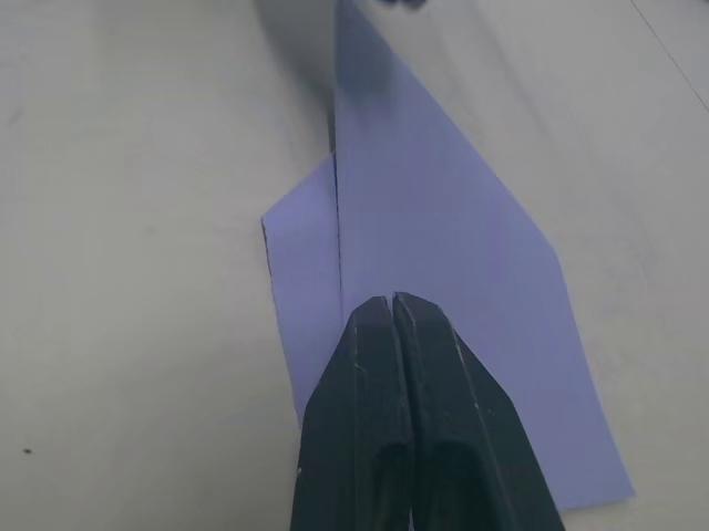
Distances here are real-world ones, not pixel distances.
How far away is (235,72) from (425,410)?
0.11 meters

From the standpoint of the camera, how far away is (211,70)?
0.413 ft

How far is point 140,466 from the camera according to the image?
0.08m

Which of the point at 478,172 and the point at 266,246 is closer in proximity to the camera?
the point at 266,246

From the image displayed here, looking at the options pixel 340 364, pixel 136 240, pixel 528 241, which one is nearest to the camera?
pixel 340 364

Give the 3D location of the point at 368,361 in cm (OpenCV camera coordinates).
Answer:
(0.2, 1.6, 6.9)

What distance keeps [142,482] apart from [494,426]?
0.208 feet

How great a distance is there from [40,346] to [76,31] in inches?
3.35

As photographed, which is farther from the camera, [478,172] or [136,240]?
[478,172]

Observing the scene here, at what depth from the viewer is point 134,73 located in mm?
115

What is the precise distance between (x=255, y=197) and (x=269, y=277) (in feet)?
0.07

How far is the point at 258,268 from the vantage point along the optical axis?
102 mm

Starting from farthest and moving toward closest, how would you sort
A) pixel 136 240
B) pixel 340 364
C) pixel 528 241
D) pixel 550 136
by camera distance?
pixel 550 136 → pixel 528 241 → pixel 136 240 → pixel 340 364

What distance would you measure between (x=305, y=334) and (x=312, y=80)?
86mm

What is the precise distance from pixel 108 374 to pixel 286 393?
0.04 metres

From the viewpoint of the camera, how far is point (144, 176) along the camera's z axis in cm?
10.3

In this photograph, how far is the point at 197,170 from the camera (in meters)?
0.11

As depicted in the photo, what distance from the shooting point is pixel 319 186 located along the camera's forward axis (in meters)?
0.12

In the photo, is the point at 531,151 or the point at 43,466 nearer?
the point at 43,466

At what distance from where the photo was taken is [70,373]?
0.265 feet

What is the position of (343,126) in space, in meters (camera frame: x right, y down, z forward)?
(-0.003, -0.041, 0.130)

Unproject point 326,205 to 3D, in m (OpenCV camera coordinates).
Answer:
(-0.007, -0.015, 0.113)

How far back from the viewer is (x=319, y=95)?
0.447ft
